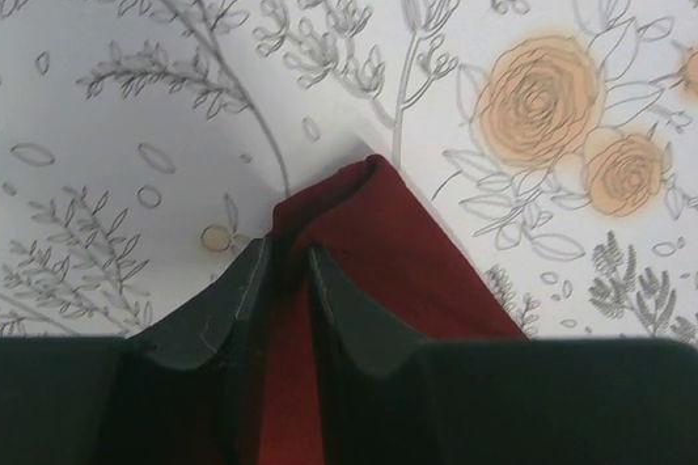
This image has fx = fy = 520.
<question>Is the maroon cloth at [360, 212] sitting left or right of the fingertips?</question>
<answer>Right</answer>
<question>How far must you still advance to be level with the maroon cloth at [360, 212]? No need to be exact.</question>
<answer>1 centimetre</answer>
